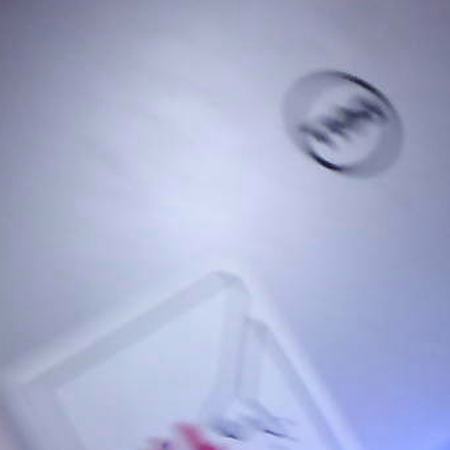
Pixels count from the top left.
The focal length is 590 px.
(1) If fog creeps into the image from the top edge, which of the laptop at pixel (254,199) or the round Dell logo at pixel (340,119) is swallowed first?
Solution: the round Dell logo
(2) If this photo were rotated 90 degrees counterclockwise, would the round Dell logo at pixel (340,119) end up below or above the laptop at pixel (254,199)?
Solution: above
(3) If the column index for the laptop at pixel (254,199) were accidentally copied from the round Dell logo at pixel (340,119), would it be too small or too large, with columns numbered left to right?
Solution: too large
